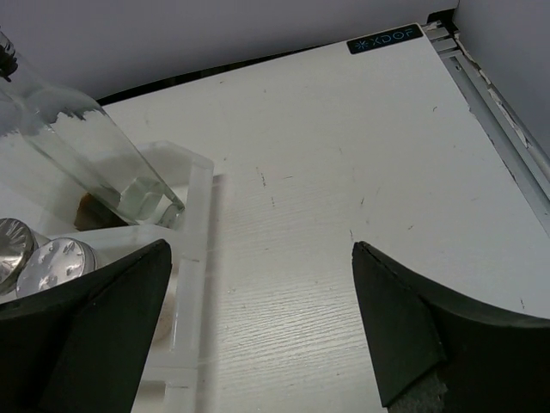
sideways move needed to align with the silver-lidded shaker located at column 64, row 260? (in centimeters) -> left by 15.2
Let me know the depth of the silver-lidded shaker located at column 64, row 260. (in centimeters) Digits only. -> 25.0
